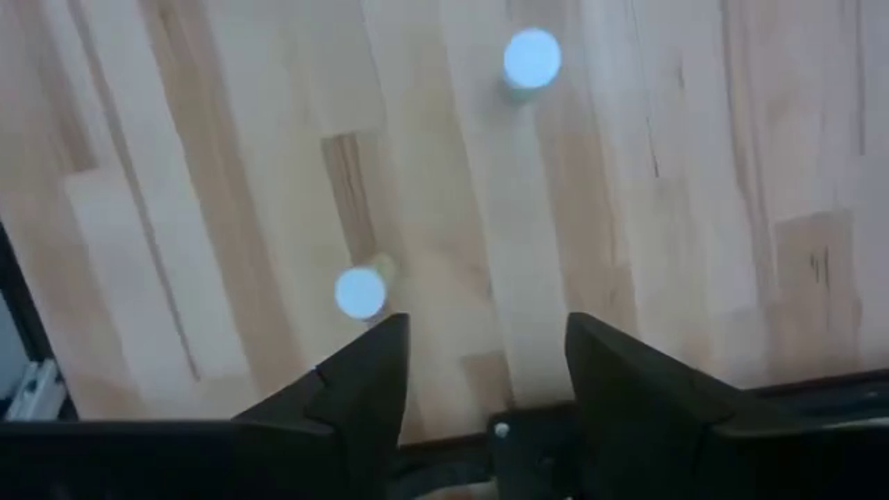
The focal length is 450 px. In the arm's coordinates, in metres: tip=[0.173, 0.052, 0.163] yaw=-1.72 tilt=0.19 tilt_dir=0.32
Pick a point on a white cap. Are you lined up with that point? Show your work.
White cap: at (532, 56)
Where the gripper would land: (487, 228)
Offset right in the picture ≈ 0.018 m
Offset up in the picture ≈ 0.088 m
Picture right, in the arm's axes = (cos(yaw), sin(yaw)) = (cos(-1.72), sin(-1.72)) = (-0.149, -0.989)
Picture up, in the arm's axes = (-sin(yaw), cos(yaw)) = (0.989, -0.149)
Move = offset right × picture right + offset up × picture up = 0.018 × (-0.149, -0.989) + 0.088 × (0.989, -0.149) = (0.084, -0.031) m
Target = tip + move = (0.173, 0.052) + (0.084, -0.031) = (0.257, 0.021) m
Length of the move = √(0.084² + (-0.031)²) = 0.090 m
Lined up (within 0.02 m)? 0.090 ≥ 0.02, so no
